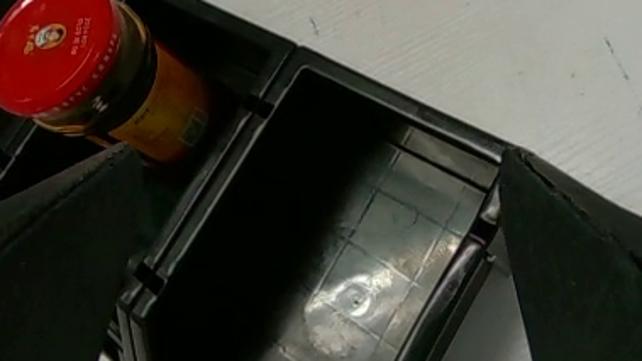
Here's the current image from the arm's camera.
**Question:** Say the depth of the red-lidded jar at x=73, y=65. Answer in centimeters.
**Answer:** I'd estimate 27.0 centimeters.

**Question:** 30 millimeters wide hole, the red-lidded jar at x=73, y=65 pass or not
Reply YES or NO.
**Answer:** NO

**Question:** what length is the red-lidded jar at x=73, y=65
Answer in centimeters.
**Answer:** 10.3 centimeters, roughly.

